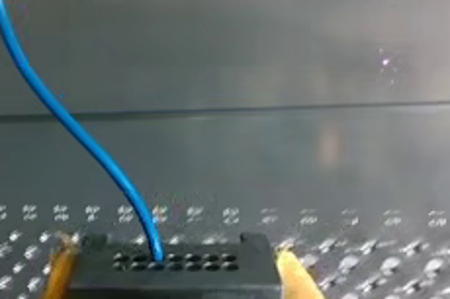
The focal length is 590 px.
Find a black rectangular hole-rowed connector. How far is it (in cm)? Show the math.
Pixel: (210, 290)
Edge pixels: (71, 286), (280, 283)
Size in the image = √((280 - 71)² + (286 - 283)²) = 209 px
Actual size ≈ 3.9 cm
Distance = focal length × actual size / size in the image = 590 × 3.9 / 209 = 11.0 cm
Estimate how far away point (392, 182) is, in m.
0.287
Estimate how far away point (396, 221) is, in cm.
29.0
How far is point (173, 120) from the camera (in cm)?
31.0
